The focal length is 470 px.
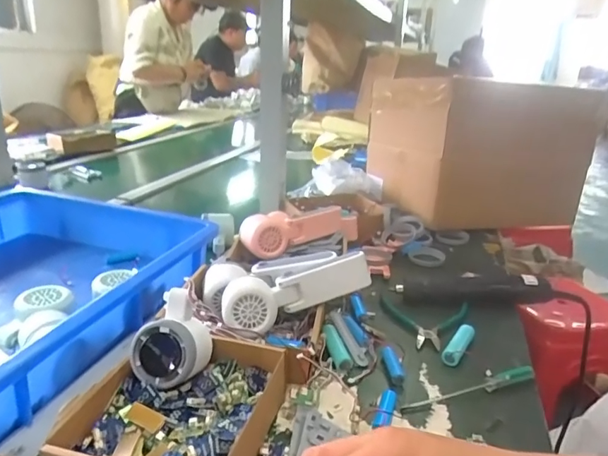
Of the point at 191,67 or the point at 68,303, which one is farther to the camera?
the point at 191,67

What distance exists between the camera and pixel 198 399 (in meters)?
0.396

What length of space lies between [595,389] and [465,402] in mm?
1079

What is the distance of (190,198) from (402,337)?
131.8 cm

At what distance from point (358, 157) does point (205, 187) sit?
54.8 cm

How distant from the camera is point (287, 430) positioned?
415 mm

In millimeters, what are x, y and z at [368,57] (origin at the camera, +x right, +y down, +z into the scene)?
(305, -810, 2222)

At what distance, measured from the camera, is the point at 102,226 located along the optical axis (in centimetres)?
75.3

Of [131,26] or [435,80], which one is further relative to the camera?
[131,26]

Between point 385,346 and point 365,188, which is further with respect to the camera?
point 365,188

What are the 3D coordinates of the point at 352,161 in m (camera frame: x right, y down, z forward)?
(0.161, -0.220, 1.544)

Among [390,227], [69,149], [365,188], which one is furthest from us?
[69,149]

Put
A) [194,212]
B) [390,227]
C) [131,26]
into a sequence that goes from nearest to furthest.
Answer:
1. [390,227]
2. [194,212]
3. [131,26]

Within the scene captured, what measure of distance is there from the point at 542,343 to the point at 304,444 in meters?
0.999

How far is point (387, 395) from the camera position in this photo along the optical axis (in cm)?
45.4

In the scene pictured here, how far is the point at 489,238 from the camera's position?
2.902 ft

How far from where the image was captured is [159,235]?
71.2 cm

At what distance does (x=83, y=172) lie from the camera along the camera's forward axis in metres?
1.192

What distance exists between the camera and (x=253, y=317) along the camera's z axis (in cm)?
49.1

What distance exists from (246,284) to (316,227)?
24.3 cm

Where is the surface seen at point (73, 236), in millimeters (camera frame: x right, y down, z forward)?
(-383, 15, 778)

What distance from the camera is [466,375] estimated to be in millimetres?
503

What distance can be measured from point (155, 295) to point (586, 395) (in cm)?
125.4
